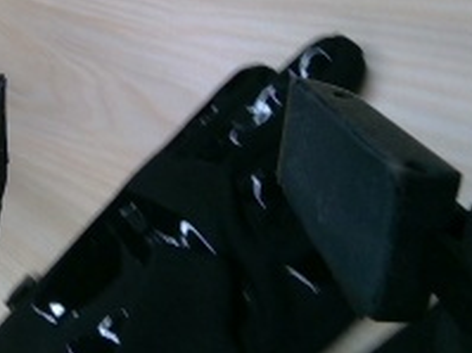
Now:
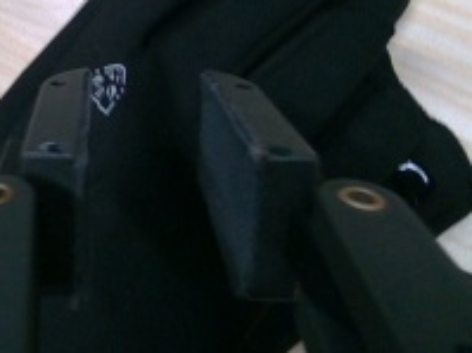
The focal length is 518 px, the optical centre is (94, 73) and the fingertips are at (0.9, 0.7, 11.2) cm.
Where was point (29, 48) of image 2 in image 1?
[88, 167]
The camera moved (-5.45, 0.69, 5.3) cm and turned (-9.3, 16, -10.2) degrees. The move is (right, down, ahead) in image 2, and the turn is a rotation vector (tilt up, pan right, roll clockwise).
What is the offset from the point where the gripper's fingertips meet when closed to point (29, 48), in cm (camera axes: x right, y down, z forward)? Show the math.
Match in image 1: (88, 167)
Lens distortion: small
With the camera's turn undone = (88, 167) rotated by (9.3, -16, 10.2) degrees = (-69, 68)
Parallax in x = -69 - 29 = -98 px
Pixels from centre = -69 - 94 = -163 px
Depth = (focal length * move right - pixels from centre * move ahead) / parallax = (518 * (-5.45) - (-163) * 5.3) / (-98) = (-2823.1 - (-863.9)) / (-98) = -1959.2 / (-98) = 20.0 cm
Right of the camera = (x - centre x) * depth / focal length = (29 - 94) * 20.0 / 518 = -2.5 cm
Down from the camera = (y - centre y) * depth / focal length = (48 - 73) * 20.0 / 518 = -1.0 cm
From the fingertips = (right, down, depth) - fingertips = (-2.5, -1.0, 20.0) - (0.9, 0.7, 11.2) = (-3.4, -1.7, 8.8) cm
Between the fingers? no
